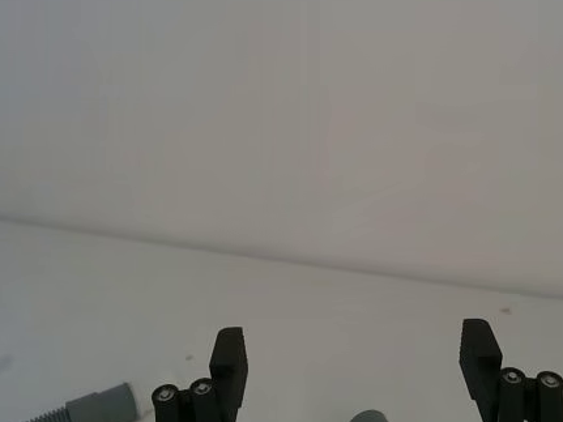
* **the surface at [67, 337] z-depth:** 41.7 cm.
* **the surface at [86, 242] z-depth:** 56.8 cm.
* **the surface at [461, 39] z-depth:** 40.4 cm.
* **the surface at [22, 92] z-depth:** 54.7 cm.
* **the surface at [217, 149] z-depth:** 51.7 cm.
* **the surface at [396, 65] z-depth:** 42.8 cm.
